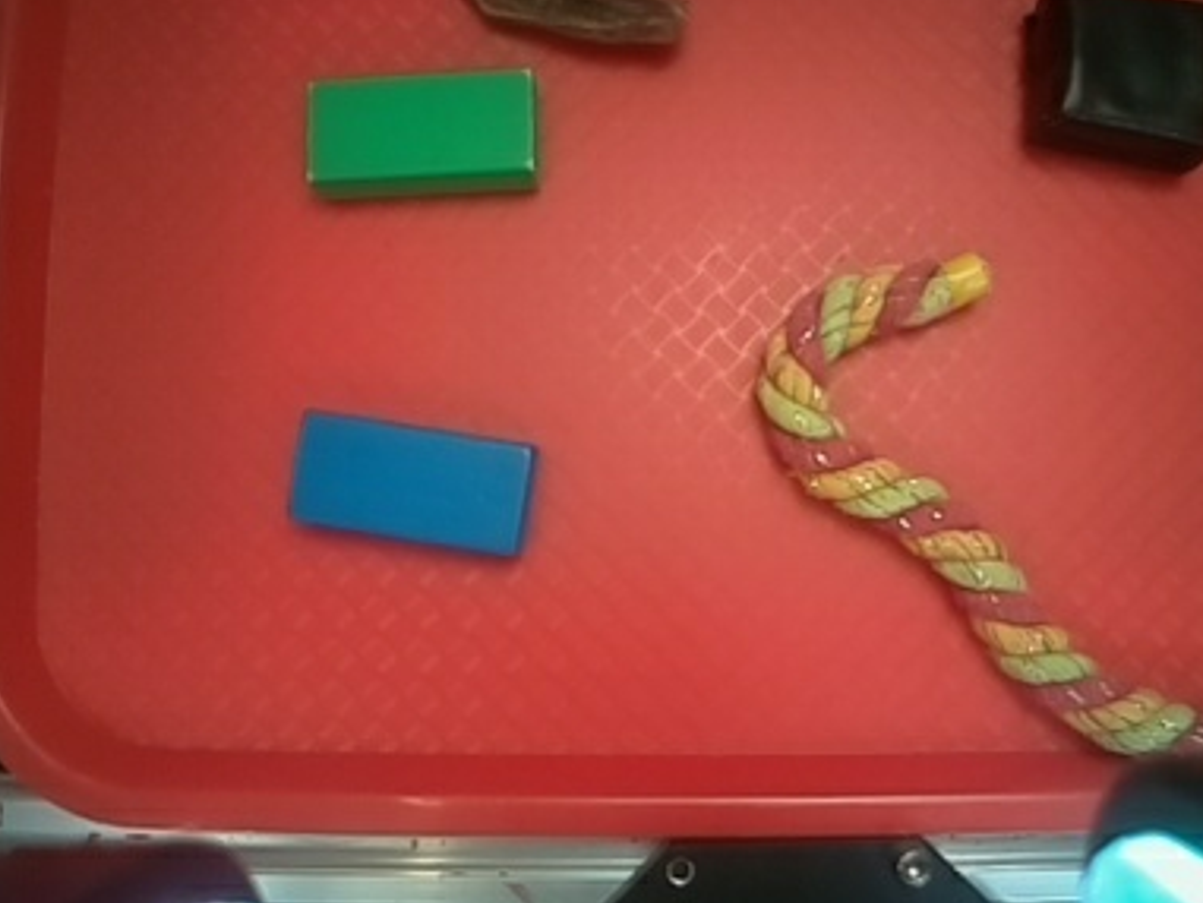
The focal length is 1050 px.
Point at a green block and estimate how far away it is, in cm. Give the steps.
Pixel: (424, 134)
Opposite edges: (309, 140), (539, 129)
Span in pixels = sqrt((539 - 309)^2 + (140 - 129)^2) = 230 px
True span ≈ 5.9 cm
Distance = focal length * true span / span in pixels = 1050 * 5.9 / 230 = 26.9 cm
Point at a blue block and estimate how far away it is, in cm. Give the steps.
Pixel: (418, 484)
Opposite edges: (294, 464), (528, 505)
Span in pixels = sqrt((528 - 294)^2 + (505 - 464)^2) = 238 px
True span ≈ 5.9 cm
Distance = focal length * true span / span in pixels = 1050 * 5.9 / 238 = 26.0 cm
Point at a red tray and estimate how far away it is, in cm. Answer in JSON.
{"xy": [683, 699], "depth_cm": 26.1}
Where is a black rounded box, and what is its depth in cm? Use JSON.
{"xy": [1125, 67], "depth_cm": 25.3}
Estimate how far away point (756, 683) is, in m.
0.260
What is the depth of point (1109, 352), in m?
0.265
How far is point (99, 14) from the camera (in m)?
0.272
